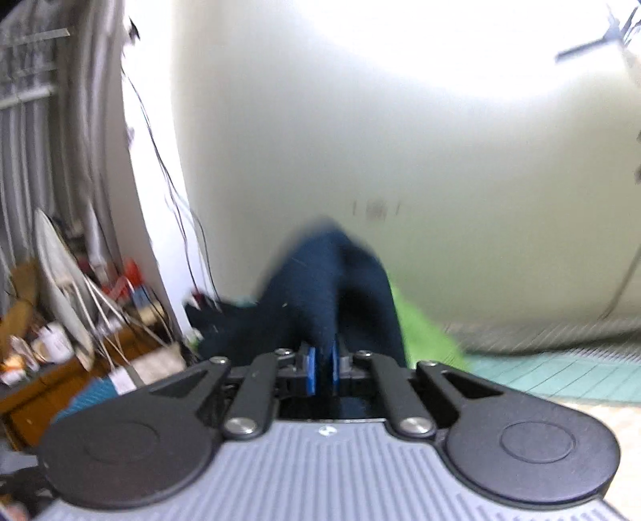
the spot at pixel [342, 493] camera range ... 1.6 in.
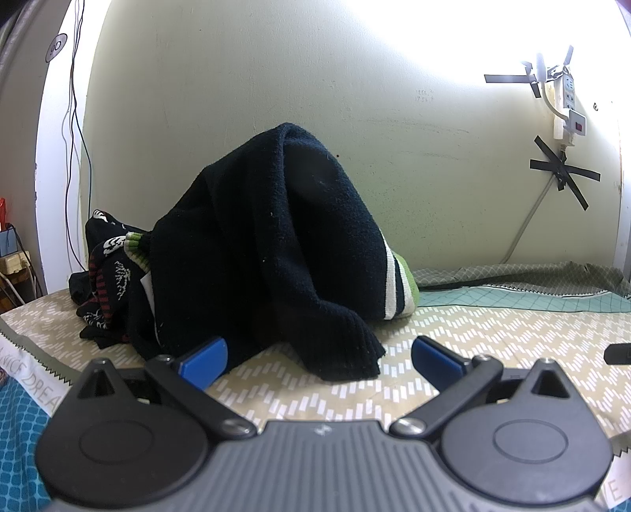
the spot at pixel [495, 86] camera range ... 13.4 in.
